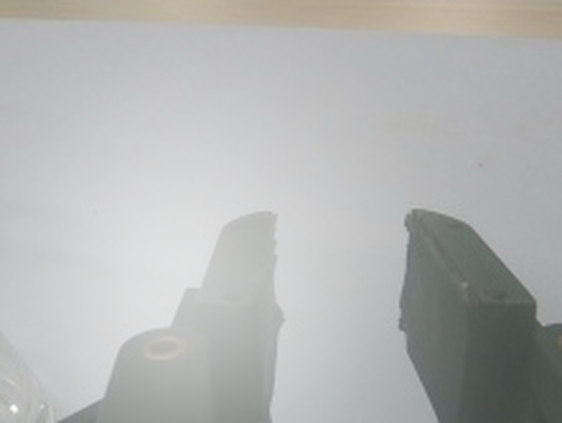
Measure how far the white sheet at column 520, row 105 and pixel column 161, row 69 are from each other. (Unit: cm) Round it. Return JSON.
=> {"answer_cm": 21}
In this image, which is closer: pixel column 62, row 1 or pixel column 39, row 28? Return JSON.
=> {"answer": "pixel column 39, row 28"}
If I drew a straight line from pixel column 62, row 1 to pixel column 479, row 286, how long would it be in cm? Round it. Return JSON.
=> {"answer_cm": 51}
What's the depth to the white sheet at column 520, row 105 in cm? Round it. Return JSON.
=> {"answer_cm": 27}
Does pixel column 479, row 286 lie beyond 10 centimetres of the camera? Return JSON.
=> {"answer": false}
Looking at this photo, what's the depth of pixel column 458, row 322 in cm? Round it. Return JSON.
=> {"answer_cm": 7}
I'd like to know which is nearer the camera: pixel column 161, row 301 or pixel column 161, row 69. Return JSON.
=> {"answer": "pixel column 161, row 301"}
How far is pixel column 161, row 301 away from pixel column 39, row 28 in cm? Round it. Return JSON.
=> {"answer_cm": 28}
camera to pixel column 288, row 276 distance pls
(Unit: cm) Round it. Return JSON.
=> {"answer_cm": 22}
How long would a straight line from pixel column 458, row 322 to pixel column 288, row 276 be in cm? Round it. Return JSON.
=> {"answer_cm": 14}
